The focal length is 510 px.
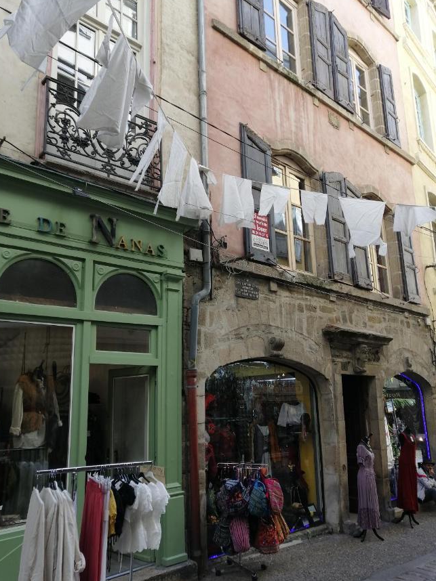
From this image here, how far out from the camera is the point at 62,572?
3271 mm

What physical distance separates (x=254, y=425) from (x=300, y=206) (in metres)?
3.80

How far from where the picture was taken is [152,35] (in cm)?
684

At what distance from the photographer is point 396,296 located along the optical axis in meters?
10.5

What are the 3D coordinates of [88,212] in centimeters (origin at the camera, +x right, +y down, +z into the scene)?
(-139, -83, 545)

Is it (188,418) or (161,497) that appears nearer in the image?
(161,497)

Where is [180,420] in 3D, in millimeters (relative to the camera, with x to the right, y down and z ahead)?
(-430, 1472, 5729)

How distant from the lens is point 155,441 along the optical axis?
5533 mm

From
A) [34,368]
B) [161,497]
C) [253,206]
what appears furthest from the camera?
[253,206]

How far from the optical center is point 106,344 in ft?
17.8

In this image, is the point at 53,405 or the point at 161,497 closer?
the point at 161,497

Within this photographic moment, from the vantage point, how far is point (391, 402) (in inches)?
386

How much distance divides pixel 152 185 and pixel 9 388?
9.33ft

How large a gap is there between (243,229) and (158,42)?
275 cm

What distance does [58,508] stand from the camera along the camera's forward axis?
3.35 metres

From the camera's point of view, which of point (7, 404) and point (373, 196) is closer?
point (7, 404)

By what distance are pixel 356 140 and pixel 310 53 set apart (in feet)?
6.47

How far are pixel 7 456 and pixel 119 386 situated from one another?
1597mm

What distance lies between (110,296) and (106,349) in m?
0.59

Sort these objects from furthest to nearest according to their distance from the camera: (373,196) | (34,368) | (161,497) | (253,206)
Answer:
1. (373,196)
2. (253,206)
3. (34,368)
4. (161,497)

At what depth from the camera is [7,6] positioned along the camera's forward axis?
211 inches

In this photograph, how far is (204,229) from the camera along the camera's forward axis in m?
6.60

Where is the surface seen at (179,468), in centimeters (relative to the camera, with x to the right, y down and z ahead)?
(-43, 197, 560)
